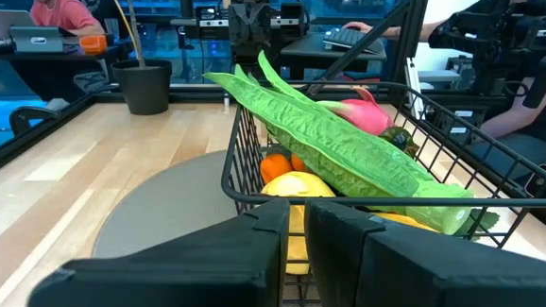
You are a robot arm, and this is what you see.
how far away is point [413, 147] from the camera in this shot
A) 61.5 cm B) 209.5 cm C) 113.5 cm D) 33.3 cm
-> D
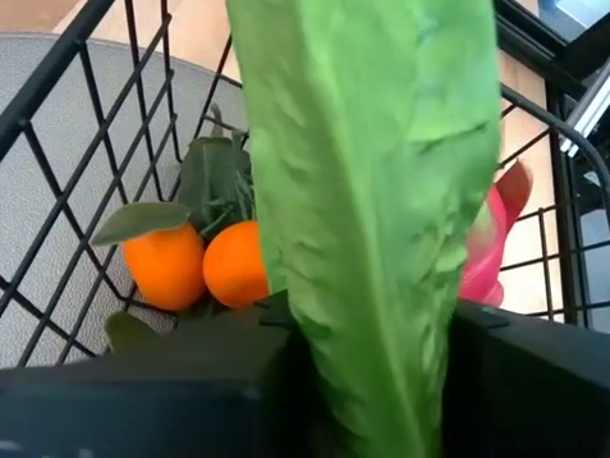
how far away is point [363, 224] from the camera in this shot
A) 2.2 cm B) 3.1 cm C) 4.4 cm D) 6.1 cm
-> D
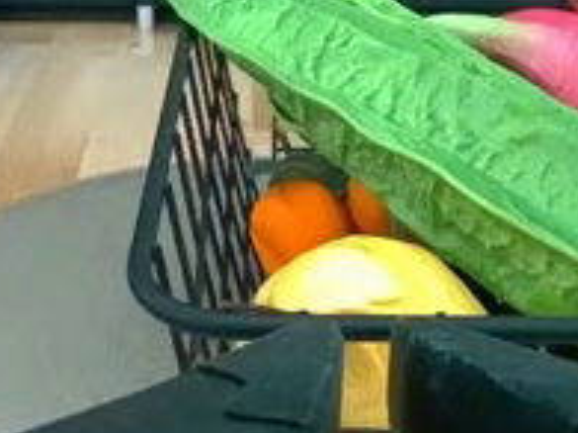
how far away is point [472, 197] from the camera in this shot
A) 100.6 cm B) 50.5 cm C) 25.4 cm
-> C
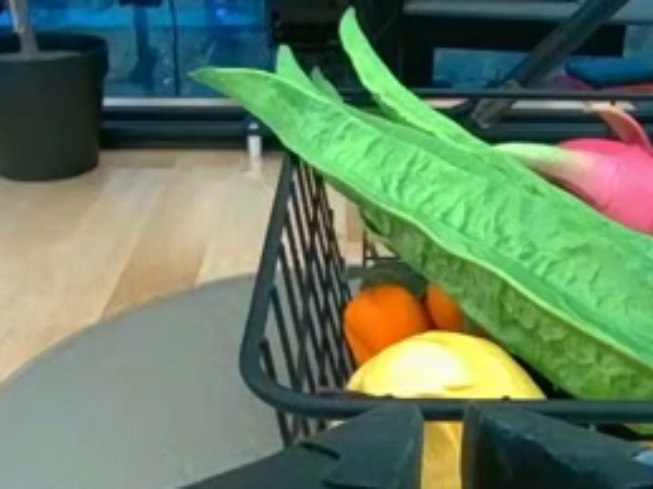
how far away is point [553, 449] from the camera in this shot
A) 11.0 cm B) 24.1 cm C) 7.4 cm D) 16.3 cm
-> C
